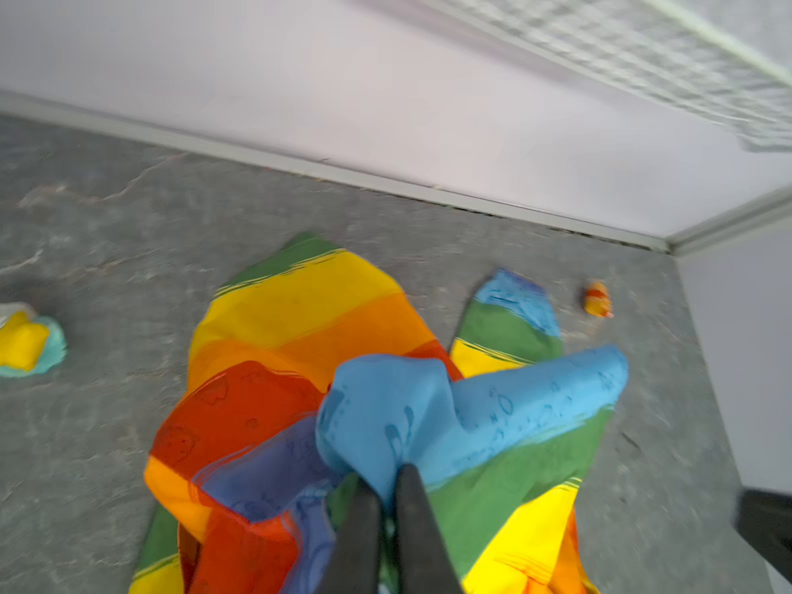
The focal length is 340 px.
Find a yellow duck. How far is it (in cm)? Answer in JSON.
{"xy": [0, 341], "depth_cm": 22.3}
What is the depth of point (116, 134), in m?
0.33
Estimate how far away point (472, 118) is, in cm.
38.2
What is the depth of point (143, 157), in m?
0.34
